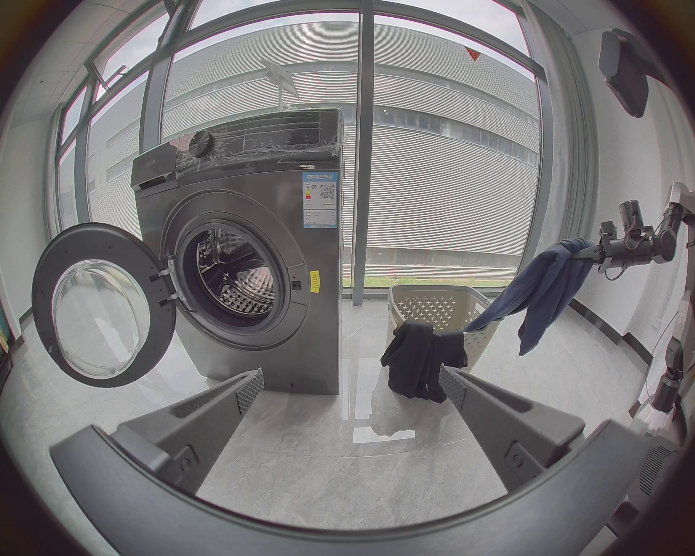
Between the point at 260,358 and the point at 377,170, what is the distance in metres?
1.11

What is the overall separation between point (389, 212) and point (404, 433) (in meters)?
1.12

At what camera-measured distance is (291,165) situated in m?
0.32

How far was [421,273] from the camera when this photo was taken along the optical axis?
1.31 meters

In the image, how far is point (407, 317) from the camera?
0.76m

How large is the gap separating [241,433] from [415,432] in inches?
22.78

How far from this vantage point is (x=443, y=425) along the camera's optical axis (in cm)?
50.0

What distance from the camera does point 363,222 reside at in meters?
0.99

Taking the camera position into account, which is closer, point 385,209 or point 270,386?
point 270,386

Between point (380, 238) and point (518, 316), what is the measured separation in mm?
1170

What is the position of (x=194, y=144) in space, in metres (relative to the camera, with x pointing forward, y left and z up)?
(0.273, 0.320, 0.279)

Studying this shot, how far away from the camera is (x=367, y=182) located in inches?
35.70

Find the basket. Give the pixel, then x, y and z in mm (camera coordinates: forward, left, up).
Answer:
(434, 304), at (737, -364, -113)

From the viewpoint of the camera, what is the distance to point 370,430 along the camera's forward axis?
50.9 centimetres

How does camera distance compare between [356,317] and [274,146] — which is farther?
[356,317]

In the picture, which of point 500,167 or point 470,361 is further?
point 500,167

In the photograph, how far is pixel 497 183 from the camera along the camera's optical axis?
102.8 cm

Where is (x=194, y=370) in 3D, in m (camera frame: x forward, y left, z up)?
(0.648, 0.685, -0.418)

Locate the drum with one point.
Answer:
[232, 272]
